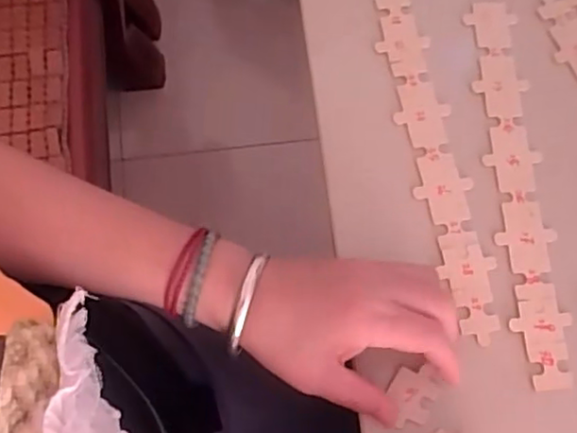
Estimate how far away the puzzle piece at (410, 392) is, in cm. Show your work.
Endpoints: (401, 367), (401, 428)
Actual size ≈ 3.5 cm
Size in pixels = 428 - 367 = 61 px
Focal length ≈ 620 px
Distance = focal length × actual size / size in pixels = 620 × 3.5 / 61 = 35.6 cm
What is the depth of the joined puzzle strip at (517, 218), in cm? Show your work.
Endpoints: (480, 1), (551, 390)
Actual size ≈ 25.6 cm
Size in pixels = √((551 - 480)² + (390 - 1)²) = 395 px
Distance = focal length × actual size / size in pixels = 620 × 25.6 / 395 = 40.2 cm
